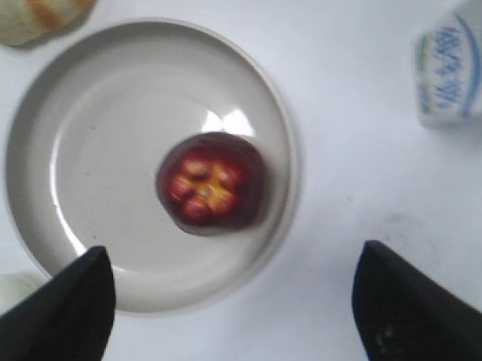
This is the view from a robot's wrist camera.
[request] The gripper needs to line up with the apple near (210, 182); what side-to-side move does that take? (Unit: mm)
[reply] left: 13 millimetres
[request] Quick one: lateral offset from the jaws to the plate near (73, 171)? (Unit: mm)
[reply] left: 117 millimetres
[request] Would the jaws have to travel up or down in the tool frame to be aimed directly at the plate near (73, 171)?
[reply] down
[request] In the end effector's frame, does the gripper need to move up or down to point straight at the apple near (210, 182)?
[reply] down
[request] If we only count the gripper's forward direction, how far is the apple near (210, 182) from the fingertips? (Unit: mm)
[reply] 137 millimetres
